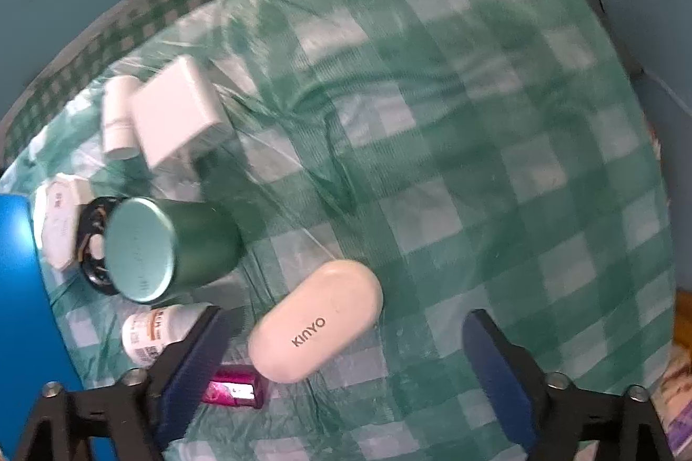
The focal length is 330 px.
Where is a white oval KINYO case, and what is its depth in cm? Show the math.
Position in the image: (315, 322)
Edges: (290, 292), (340, 352)
Span in pixels = sqrt((340 - 290)**2 + (352 - 292)**2) = 78 px
Actual span ~ 3.6 cm
Depth = focal length * actual span / span in pixels = 330 * 3.6 / 78 = 15.2 cm
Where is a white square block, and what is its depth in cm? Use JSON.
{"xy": [179, 112], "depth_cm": 14.5}
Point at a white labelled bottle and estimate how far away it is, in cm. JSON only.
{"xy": [158, 333], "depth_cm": 14.3}
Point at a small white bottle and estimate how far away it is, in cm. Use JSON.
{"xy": [118, 117], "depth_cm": 15.2}
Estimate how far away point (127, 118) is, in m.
0.15
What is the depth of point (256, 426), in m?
0.17
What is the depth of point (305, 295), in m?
0.14
